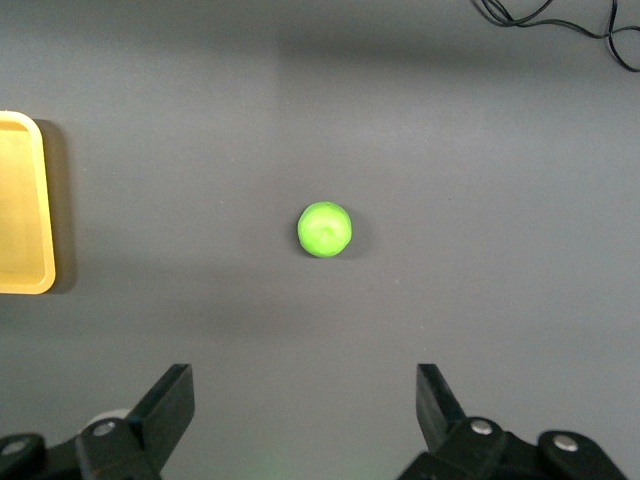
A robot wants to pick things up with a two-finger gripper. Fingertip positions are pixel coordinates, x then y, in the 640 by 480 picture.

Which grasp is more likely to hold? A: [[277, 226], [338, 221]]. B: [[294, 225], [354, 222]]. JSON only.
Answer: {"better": "B", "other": "finger_hits_object"}

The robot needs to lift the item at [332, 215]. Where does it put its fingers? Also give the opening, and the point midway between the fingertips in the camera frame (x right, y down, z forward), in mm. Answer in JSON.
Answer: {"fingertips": [[293, 229], [357, 229]], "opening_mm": 90, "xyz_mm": [4, -17, 544]}

